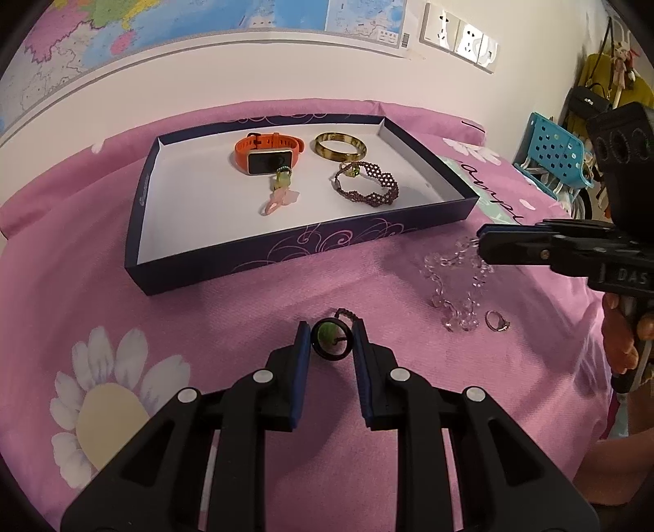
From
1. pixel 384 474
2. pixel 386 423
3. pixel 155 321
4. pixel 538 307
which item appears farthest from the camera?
pixel 538 307

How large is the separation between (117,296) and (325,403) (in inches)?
6.02

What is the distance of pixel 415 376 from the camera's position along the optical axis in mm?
76

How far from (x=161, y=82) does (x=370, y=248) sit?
13.07 inches

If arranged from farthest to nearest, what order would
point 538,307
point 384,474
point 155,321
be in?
point 538,307
point 155,321
point 384,474

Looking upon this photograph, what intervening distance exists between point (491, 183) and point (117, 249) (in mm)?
465

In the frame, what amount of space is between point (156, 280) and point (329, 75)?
35.7 cm

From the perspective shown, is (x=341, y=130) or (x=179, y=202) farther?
(x=341, y=130)

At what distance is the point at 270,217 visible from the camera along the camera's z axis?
7.49 inches

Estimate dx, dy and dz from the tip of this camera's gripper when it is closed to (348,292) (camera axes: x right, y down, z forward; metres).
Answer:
(0.012, -0.017, 0.029)

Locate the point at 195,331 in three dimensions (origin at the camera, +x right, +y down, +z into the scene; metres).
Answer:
(-0.078, 0.039, 0.127)

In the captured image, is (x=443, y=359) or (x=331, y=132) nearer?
(x=443, y=359)

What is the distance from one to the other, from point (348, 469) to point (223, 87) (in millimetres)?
402

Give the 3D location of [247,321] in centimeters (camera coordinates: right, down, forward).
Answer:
(-4.7, 3.3, 13.7)

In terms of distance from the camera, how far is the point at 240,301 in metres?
0.145

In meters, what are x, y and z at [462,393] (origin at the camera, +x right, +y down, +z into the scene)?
(0.044, 0.043, 0.067)

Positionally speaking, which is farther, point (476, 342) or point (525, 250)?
point (476, 342)

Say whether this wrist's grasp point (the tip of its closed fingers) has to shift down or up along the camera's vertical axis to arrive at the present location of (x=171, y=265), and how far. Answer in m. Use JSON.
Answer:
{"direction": "up", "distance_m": 0.034}

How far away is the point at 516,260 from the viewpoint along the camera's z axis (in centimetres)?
11.1

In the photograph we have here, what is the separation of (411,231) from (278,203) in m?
0.114

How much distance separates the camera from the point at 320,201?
0.210 m

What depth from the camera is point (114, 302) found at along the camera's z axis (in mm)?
124

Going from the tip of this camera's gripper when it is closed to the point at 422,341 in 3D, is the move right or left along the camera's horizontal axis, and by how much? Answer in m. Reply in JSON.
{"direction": "right", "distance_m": 0.057}

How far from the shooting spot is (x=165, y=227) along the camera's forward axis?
166 mm

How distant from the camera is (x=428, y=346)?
14.0 centimetres

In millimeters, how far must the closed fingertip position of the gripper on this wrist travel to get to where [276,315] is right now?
33

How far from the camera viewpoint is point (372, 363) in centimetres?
8.6
